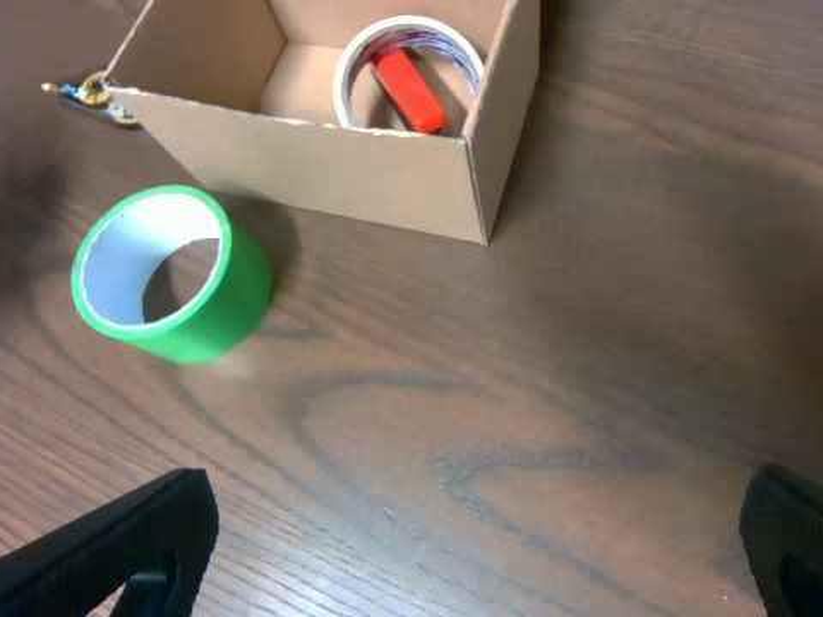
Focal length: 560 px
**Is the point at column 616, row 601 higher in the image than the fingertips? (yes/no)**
No.

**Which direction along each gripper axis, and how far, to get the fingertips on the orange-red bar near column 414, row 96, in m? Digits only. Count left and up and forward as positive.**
[0.037, 0.048, 0.273]

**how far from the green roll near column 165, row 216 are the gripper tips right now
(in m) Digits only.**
0.301

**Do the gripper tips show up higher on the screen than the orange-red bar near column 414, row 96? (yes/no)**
No.

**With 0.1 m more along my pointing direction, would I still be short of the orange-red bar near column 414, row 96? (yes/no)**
Yes.

